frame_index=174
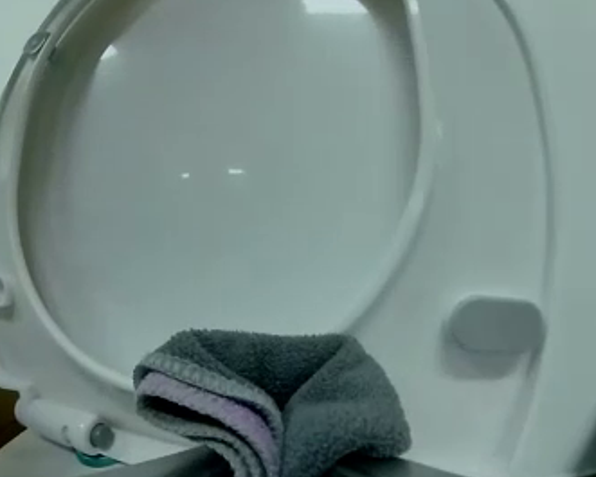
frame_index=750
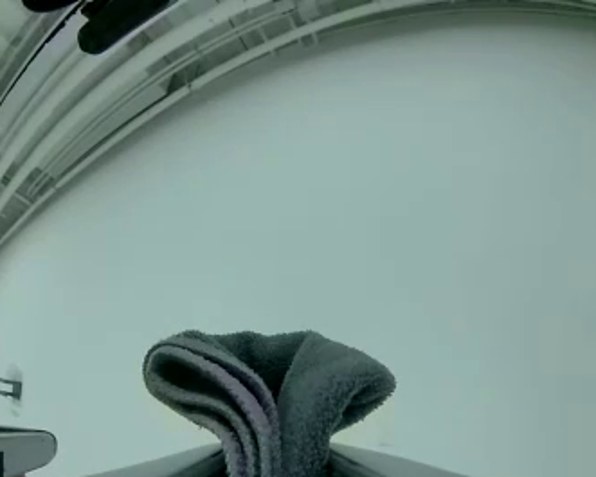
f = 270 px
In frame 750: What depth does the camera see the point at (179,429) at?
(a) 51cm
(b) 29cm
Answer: (a)
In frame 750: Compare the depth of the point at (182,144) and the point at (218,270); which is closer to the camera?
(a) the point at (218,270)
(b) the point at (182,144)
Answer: (a)
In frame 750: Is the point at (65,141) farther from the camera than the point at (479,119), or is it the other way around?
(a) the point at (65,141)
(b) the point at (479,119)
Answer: (a)
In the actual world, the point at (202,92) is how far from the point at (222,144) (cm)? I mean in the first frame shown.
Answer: 4cm
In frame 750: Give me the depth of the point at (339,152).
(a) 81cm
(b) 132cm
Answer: (a)
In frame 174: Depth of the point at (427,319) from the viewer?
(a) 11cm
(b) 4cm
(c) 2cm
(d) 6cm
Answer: (a)
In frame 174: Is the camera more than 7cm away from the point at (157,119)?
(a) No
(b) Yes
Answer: (b)
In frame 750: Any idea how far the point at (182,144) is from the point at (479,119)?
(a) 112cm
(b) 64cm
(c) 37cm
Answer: (a)
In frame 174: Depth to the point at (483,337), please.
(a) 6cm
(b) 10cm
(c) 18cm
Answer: (b)
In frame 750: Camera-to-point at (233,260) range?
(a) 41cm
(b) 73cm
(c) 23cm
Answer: (b)
